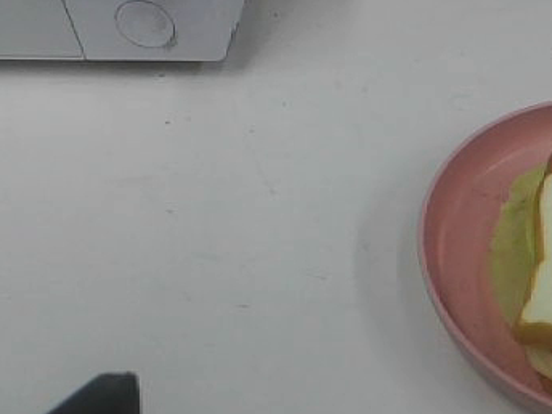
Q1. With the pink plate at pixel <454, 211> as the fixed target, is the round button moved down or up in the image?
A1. down

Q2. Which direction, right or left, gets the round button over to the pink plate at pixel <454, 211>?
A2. right

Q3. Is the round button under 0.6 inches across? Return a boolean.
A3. False

